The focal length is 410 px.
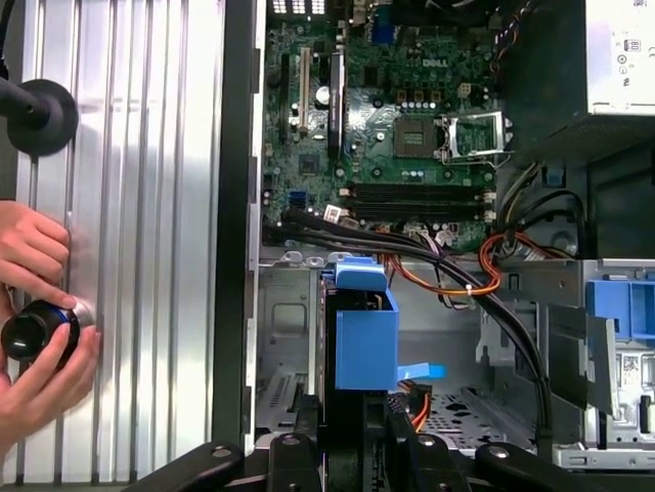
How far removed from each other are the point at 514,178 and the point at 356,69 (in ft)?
0.680

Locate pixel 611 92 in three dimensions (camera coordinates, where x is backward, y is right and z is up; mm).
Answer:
(-288, 204, 113)

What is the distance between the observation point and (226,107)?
268 mm

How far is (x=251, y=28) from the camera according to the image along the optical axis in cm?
27.3

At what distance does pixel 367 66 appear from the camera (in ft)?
1.417

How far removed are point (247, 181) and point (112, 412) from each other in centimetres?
32.6

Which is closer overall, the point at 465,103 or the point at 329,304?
the point at 329,304

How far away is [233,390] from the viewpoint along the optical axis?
0.259 meters

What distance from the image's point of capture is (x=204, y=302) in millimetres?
434

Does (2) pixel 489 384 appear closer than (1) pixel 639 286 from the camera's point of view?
No

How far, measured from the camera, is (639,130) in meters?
0.317

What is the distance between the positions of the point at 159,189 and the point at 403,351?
1.044 feet

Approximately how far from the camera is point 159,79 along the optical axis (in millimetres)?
446

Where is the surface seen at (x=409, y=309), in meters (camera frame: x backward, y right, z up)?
(-0.436, 0.089, -0.063)

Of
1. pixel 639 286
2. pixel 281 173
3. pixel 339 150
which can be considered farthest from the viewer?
pixel 281 173

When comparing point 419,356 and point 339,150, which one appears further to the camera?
point 419,356

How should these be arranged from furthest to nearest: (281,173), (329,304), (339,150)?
1. (281,173)
2. (339,150)
3. (329,304)

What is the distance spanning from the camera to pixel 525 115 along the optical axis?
0.379 meters

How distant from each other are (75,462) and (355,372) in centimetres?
45.2

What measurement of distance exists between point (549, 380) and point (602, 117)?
0.650 ft

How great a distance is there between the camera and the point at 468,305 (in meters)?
0.400

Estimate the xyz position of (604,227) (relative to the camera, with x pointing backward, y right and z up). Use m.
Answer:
(-0.410, 0.283, 0.024)

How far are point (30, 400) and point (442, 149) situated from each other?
47.1 centimetres
